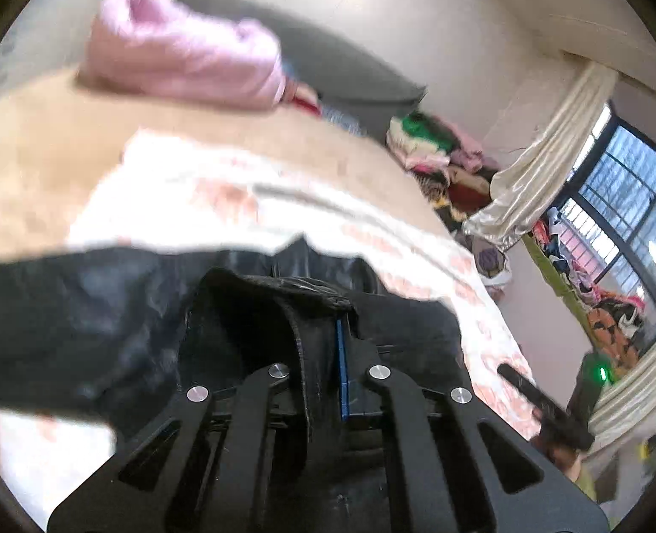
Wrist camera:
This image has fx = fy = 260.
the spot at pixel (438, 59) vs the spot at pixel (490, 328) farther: The spot at pixel (438, 59)
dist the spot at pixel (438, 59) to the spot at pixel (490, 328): 2.263 metres
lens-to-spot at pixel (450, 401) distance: 0.063 metres
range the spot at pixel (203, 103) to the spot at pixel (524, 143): 2.432 metres
